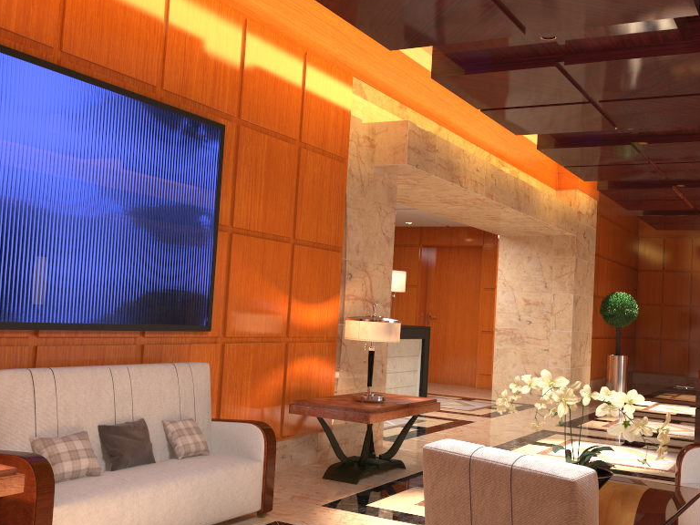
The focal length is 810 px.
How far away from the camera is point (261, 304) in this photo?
20.4ft

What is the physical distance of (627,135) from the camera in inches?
338

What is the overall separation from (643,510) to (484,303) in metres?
11.4

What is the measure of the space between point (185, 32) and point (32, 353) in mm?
2335

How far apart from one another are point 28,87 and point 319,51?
3061 millimetres

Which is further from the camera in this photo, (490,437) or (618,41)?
(490,437)

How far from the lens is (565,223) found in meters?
12.4

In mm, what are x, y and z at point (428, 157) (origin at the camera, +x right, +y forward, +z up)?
(788, 8041, 1051)

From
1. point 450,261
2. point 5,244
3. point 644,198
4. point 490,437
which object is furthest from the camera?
point 450,261

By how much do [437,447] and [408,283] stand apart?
1349 cm

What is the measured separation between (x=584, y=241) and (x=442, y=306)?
3432 mm

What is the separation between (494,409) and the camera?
463 inches

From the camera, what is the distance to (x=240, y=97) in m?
5.99

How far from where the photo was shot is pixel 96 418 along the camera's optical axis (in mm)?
4460

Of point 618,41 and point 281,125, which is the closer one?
point 618,41

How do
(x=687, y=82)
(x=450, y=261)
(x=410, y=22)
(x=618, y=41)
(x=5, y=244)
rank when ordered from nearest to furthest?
(x=5, y=244) < (x=410, y=22) < (x=618, y=41) < (x=687, y=82) < (x=450, y=261)

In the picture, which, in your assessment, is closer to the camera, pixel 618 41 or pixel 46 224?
pixel 46 224

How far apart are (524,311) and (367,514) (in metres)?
8.43

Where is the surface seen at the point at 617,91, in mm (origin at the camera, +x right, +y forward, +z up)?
(2235, 6668, 1428)

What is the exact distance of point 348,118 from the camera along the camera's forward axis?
7292 mm

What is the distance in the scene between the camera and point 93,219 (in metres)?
4.74

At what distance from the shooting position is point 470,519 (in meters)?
2.26

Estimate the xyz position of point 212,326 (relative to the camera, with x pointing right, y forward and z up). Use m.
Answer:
(-0.97, 5.75, -0.45)
